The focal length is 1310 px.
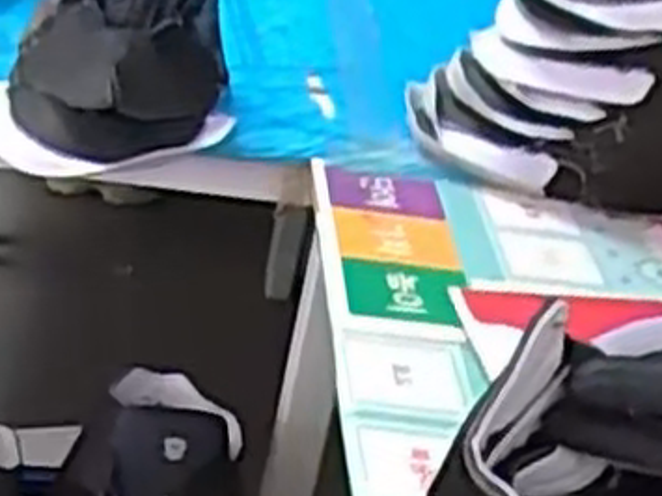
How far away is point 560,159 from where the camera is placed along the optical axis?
105.7 centimetres

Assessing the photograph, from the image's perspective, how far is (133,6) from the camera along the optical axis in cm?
110.2

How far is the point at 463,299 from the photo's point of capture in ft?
2.923

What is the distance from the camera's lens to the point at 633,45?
1022mm

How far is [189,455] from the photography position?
1.041 metres

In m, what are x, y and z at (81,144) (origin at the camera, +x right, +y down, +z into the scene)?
(-0.184, -0.077, 0.954)

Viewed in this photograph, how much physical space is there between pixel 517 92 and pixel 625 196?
0.125 metres

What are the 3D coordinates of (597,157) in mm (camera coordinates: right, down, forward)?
(202, -70, 1059)

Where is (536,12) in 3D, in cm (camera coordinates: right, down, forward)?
(15.8, -18.5, 106.9)

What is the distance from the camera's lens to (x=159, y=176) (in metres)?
1.047

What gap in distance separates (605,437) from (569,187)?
1.713 ft

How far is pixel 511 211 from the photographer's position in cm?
104.0

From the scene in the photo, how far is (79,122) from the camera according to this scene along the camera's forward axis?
96.3cm

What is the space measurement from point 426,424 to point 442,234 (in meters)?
0.249

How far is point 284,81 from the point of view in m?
1.167
